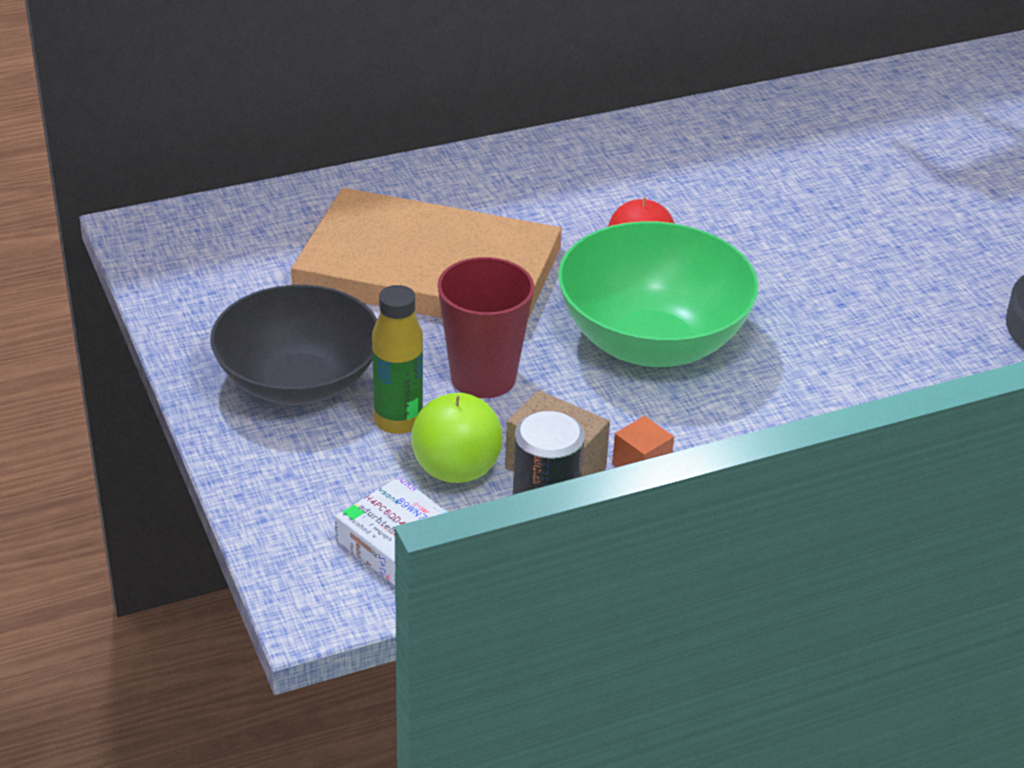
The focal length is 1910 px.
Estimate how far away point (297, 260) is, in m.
1.80
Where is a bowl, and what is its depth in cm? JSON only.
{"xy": [657, 291], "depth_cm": 180.3}
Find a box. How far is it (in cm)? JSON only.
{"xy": [414, 247], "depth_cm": 182.4}
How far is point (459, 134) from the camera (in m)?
2.10
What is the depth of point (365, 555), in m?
1.52
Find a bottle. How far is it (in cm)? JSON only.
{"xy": [397, 361], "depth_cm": 160.2}
